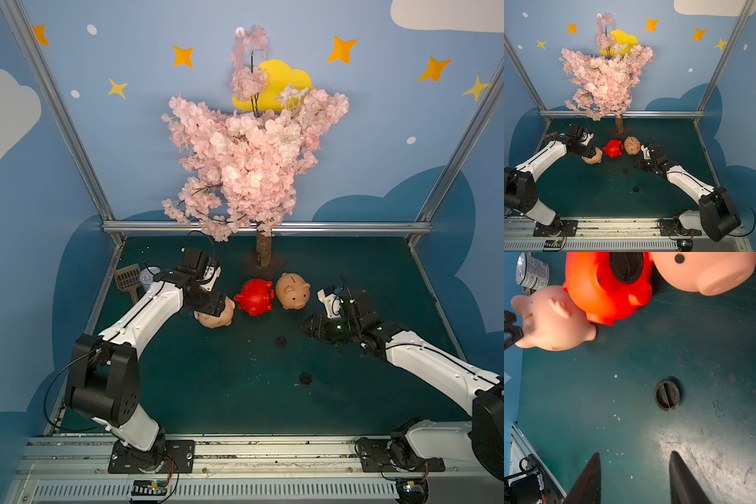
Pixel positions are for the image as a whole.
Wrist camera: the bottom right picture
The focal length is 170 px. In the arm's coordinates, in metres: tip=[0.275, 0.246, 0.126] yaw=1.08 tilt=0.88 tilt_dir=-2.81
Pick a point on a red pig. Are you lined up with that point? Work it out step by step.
Red pig: pixel (598, 291)
Going straight down, the gripper lands at: (704, 428)
Gap right in the picture ≈ -0.085 m
Gap up in the picture ≈ 0.140 m
Picture right, in the arm's axes = (cos(yaw), sin(yaw)) = (cos(1.08), sin(1.08)) = (0.471, 0.882)
Picture up, in the arm's axes = (-sin(yaw), cos(yaw)) = (-0.882, 0.471)
Move = gap right * picture right + gap up * picture up = -0.085 * (0.471, 0.882) + 0.140 * (-0.882, 0.471) = (-0.164, -0.009) m
Goal = tip + move = (0.275, 0.246) + (-0.164, -0.009) = (0.111, 0.237) m
Length of the move = sqrt((-0.164)^2 + (-0.009)^2) = 0.164 m
Lined up (within 0.02 m)? 0.164 >= 0.02, so no
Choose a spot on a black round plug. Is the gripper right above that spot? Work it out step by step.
Black round plug: pixel (626, 259)
Going straight down, the gripper lands at: (704, 428)
Gap right in the picture ≈ -0.059 m
Gap up in the picture ≈ 0.174 m
Picture right, in the arm's axes = (cos(yaw), sin(yaw)) = (cos(1.08), sin(1.08)) = (0.471, 0.882)
Picture up, in the arm's axes = (-sin(yaw), cos(yaw)) = (-0.882, 0.471)
Move = gap right * picture right + gap up * picture up = -0.059 * (0.471, 0.882) + 0.174 * (-0.882, 0.471) = (-0.181, 0.030) m
Goal = tip + move = (0.275, 0.246) + (-0.181, 0.030) = (0.094, 0.276) m
Length of the move = sqrt((-0.181)^2 + 0.030^2) = 0.183 m
Lined up (within 0.02 m)? 0.183 >= 0.02, so no
